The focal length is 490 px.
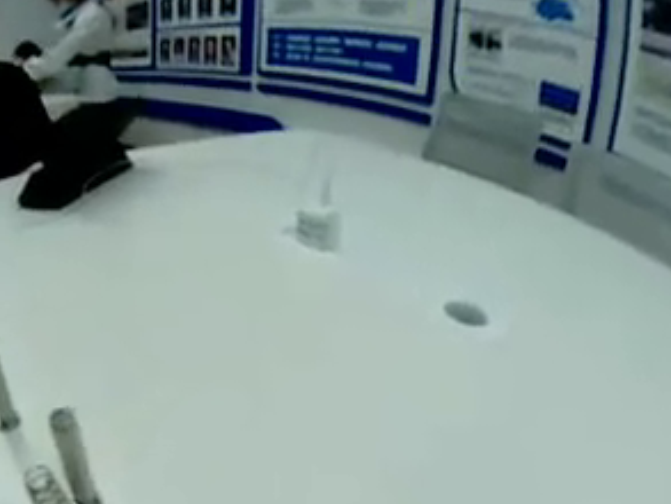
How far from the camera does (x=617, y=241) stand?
0.793 meters

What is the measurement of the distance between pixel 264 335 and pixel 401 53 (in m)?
2.184

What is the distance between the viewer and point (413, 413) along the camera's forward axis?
28.0cm

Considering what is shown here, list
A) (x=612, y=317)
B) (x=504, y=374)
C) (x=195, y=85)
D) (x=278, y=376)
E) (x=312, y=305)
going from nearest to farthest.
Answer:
(x=278, y=376) < (x=504, y=374) < (x=312, y=305) < (x=612, y=317) < (x=195, y=85)

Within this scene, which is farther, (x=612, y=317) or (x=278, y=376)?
(x=612, y=317)

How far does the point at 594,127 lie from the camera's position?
1.726 metres

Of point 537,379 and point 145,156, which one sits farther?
point 145,156

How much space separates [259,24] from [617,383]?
287.8 centimetres

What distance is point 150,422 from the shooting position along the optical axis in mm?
236

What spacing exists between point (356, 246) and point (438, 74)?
1888 millimetres

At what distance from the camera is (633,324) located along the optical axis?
46.9 centimetres

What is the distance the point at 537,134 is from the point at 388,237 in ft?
4.779

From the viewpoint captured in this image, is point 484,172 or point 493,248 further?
point 484,172

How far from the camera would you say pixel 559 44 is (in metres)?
1.719

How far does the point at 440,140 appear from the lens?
1933 millimetres

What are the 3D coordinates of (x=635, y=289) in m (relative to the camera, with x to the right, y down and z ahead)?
(0.422, 0.026, 0.579)

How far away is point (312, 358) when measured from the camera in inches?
12.39

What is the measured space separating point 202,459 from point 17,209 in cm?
49.0

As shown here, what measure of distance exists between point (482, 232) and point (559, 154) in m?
1.492

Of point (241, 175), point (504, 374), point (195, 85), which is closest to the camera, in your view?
point (504, 374)

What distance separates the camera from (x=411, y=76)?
7.300ft

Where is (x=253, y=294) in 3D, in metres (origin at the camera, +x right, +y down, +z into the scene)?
(-0.066, 0.034, 0.385)

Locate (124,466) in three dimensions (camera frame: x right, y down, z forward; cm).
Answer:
(-10.2, 10.5, 20.4)
